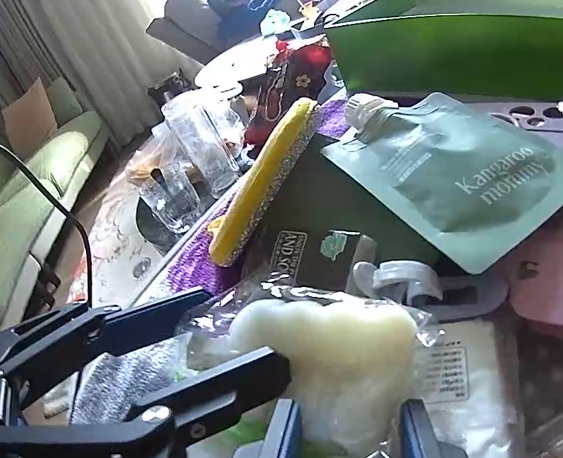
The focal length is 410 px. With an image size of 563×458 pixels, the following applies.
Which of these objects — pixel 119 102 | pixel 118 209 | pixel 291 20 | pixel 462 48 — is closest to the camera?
pixel 462 48

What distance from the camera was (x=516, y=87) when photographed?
0.267 metres

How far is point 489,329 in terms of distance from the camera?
13.1 cm

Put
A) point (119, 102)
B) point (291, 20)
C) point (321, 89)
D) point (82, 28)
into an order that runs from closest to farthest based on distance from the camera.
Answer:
point (321, 89) < point (291, 20) < point (82, 28) < point (119, 102)

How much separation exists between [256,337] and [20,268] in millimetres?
1597

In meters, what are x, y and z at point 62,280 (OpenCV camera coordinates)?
(-0.981, 0.178, 1.618)

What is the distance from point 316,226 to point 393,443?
105mm

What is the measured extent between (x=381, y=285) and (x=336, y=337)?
37 millimetres

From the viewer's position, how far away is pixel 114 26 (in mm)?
2151

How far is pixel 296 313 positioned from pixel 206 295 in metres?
0.063

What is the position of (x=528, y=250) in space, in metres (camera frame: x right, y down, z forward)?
(0.098, 0.005, 0.142)

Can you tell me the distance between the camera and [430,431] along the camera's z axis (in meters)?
0.089

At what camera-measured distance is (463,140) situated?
18.0cm

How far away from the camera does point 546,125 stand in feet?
0.602

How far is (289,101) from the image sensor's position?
28.57 inches

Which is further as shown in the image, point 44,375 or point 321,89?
point 321,89

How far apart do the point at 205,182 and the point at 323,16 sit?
22.57 inches

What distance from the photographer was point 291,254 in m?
0.187

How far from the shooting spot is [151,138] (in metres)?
0.938

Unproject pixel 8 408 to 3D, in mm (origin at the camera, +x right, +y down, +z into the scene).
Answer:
(-101, 55, 110)

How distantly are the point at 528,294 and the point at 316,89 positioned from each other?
0.646 metres

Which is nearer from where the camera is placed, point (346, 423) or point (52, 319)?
point (346, 423)
